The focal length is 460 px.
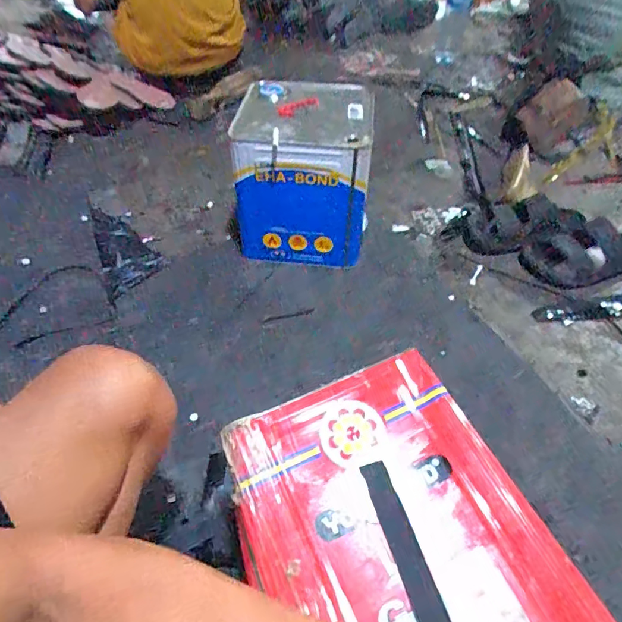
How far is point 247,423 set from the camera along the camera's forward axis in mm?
466

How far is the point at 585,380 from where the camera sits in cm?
77.8

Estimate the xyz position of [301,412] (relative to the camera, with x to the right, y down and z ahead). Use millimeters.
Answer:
(-10, 104, 475)

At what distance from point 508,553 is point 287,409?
0.237 metres

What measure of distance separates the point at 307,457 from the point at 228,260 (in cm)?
54.7

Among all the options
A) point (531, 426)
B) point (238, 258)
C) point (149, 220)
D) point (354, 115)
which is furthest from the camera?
point (149, 220)

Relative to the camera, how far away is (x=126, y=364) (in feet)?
1.274

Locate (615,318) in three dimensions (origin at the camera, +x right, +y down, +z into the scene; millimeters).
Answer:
(567, 14, 856)

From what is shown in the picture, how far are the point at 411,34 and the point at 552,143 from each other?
940 millimetres

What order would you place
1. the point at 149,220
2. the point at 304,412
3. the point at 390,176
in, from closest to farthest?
the point at 304,412 → the point at 149,220 → the point at 390,176

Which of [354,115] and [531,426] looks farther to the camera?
[354,115]

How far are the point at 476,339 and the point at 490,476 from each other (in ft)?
1.310

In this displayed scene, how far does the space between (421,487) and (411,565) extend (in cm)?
6.9

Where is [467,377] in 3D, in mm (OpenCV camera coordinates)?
(254, 107, 747)

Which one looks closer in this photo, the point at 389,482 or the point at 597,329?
the point at 389,482

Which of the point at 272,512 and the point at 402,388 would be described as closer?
the point at 272,512

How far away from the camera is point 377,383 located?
0.494 meters

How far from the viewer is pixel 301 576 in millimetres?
409

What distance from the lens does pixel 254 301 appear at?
37.10 inches

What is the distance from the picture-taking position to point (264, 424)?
467 mm

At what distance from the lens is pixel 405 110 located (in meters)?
1.547

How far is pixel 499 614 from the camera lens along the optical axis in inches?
14.89
